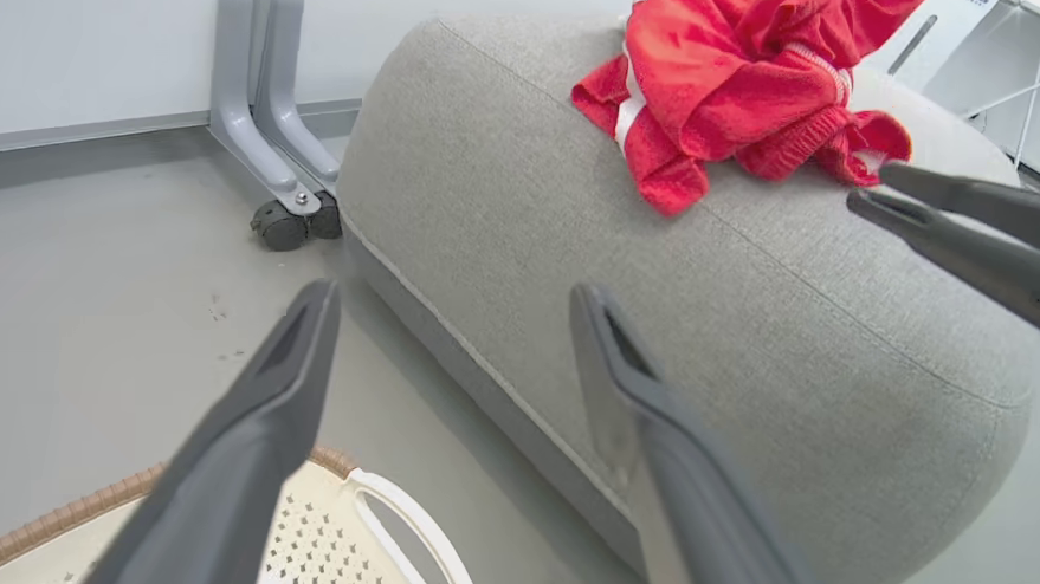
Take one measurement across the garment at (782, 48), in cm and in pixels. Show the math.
Actual size: about 19.7 cm
Edge pixels: (585, 78), (894, 32)
Size in pixels = sqrt((894 - 585)^2 + (78 - 32)^2) = 312 px
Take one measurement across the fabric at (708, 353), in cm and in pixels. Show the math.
Actual size: about 52.5 cm
Edge pixels: (365, 99), (955, 537)
Size in pixels = sqrt((955 - 365)^2 + (537 - 99)^2) = 735 px
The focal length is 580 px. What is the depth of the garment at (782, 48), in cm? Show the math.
Distance = focal length * actual size / size in pixels = 580 * 19.7 / 312 = 36.6 cm
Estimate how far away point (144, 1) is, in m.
0.582
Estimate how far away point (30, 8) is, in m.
0.514
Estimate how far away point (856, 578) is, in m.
0.349
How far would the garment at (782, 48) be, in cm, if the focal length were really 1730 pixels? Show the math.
Distance = focal length * actual size / size in pixels = 1730 * 19.7 / 312 = 109.2 cm
